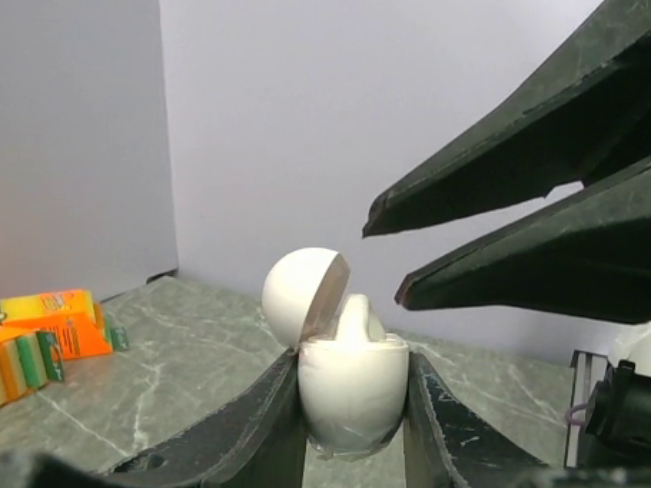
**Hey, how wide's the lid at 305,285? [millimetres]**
About 16 millimetres, judging by the image.

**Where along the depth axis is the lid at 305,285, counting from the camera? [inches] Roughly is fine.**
Close to 5 inches.

